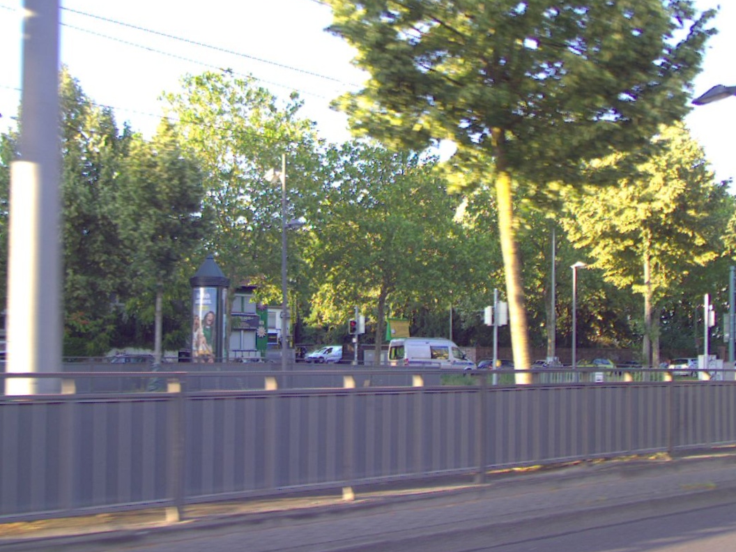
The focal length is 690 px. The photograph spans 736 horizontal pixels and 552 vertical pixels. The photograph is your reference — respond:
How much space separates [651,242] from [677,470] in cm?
2256

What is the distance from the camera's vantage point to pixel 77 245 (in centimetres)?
2656

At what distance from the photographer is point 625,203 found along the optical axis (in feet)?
90.9

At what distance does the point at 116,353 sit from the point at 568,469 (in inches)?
495

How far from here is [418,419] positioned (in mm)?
5764

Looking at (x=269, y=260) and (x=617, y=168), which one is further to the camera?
(x=269, y=260)

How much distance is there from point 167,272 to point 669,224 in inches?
793

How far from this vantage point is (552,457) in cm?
672

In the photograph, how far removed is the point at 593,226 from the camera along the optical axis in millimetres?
28621

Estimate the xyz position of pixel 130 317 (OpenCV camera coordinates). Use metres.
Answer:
(-16.36, 2.69, 45.63)

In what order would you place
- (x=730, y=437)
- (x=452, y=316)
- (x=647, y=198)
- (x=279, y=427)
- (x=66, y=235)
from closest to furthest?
(x=279, y=427), (x=730, y=437), (x=66, y=235), (x=647, y=198), (x=452, y=316)

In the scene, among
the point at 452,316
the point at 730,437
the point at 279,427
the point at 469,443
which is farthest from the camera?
the point at 452,316

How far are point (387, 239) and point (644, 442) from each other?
2956 cm

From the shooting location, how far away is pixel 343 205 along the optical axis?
37353 millimetres

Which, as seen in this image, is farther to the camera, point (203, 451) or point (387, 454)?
point (387, 454)

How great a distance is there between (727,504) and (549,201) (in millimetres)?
3859

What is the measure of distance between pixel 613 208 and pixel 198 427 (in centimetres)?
2646

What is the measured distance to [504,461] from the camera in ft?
20.8

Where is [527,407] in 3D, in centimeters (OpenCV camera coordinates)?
(147, 119, 659)

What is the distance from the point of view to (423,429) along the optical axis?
5.77 metres

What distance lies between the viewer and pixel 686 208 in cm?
2739

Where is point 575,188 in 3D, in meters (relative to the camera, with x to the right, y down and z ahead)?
(2.31, -0.94, 8.29)

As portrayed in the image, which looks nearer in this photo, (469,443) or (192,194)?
(469,443)
